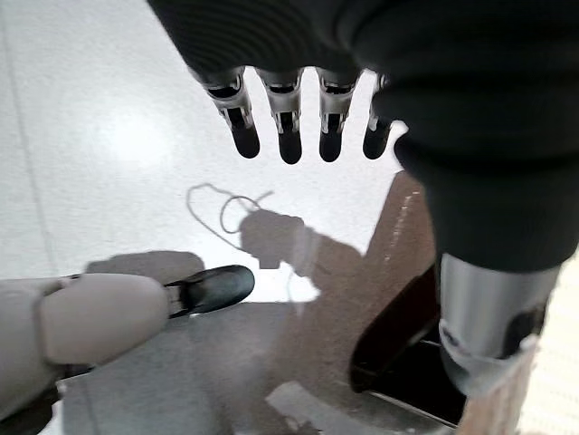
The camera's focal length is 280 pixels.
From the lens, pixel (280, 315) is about 20.2 inches away.
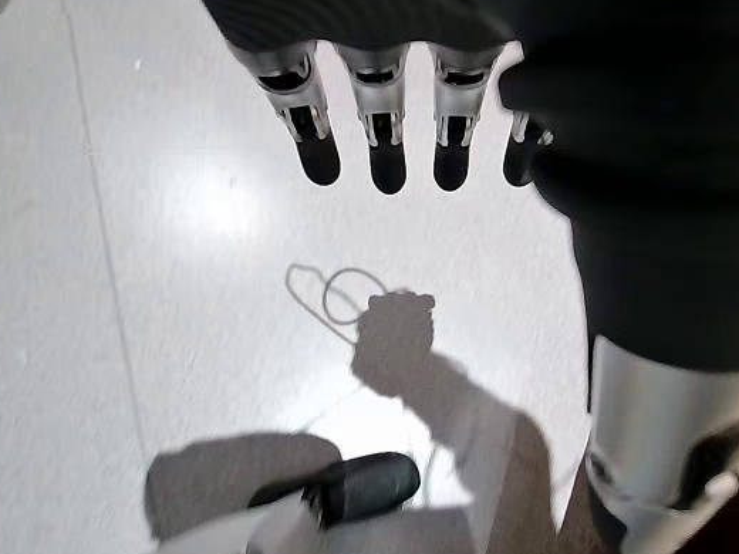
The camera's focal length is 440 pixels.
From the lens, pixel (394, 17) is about 3.1 inches away.
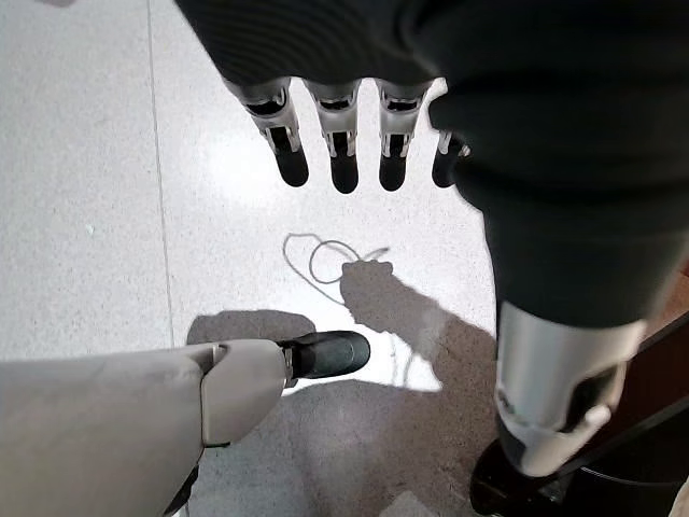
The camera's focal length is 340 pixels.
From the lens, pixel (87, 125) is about 22.3 inches away.
